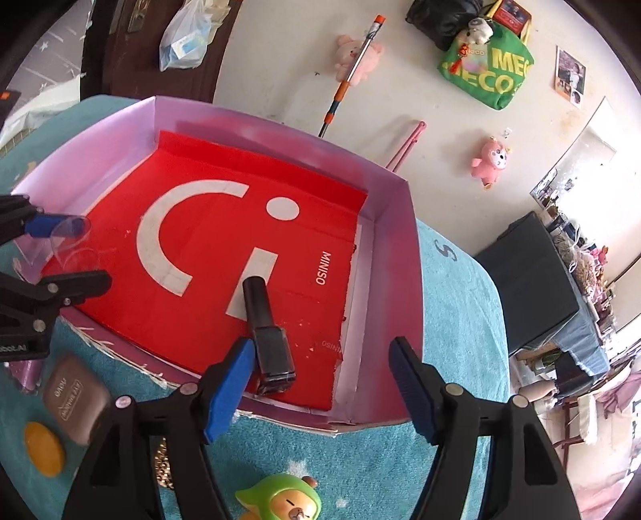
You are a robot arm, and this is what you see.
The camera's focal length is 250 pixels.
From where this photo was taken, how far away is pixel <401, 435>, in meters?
Approximately 0.150 meters.
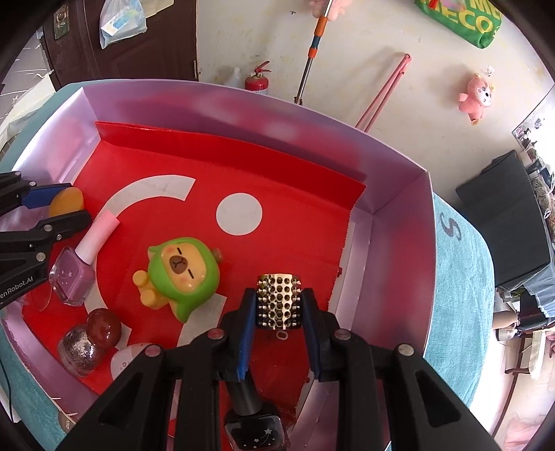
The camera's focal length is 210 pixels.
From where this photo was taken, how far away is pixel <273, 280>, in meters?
Approximately 0.111 meters.
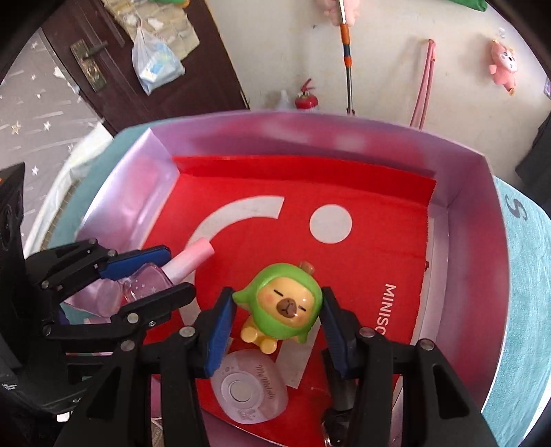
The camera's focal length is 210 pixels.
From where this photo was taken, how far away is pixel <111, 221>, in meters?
Approximately 0.173 meters.
